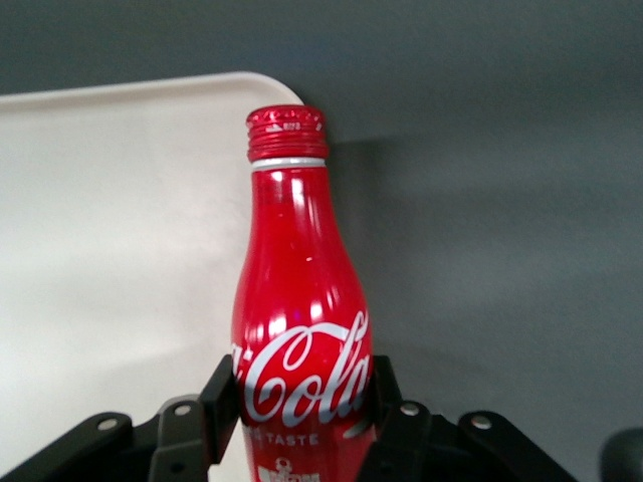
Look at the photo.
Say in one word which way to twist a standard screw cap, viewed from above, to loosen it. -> Counterclockwise
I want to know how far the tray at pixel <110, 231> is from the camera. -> 20.1 cm
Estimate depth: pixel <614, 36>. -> 19.9 cm
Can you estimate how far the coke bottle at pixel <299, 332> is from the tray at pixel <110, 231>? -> 13.3 cm
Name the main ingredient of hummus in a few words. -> Chickpeas
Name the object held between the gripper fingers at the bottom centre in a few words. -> A red Coca-Cola bottle
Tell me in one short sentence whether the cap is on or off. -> The cap is on.
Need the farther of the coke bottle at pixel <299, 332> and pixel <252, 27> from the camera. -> pixel <252, 27>
